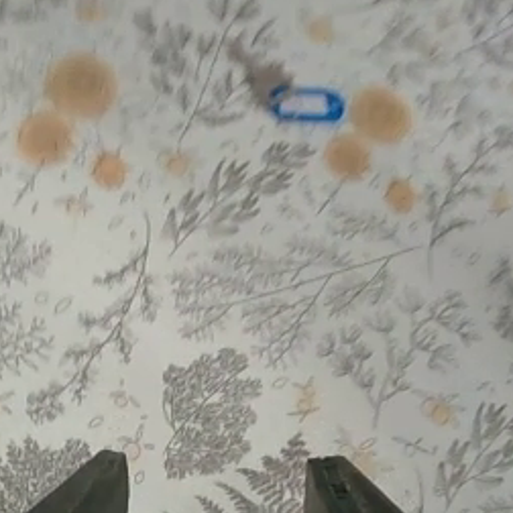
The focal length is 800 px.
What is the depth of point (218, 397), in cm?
41.4
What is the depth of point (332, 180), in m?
0.469
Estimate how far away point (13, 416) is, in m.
0.386
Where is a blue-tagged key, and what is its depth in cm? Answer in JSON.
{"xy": [292, 102], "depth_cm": 47.5}
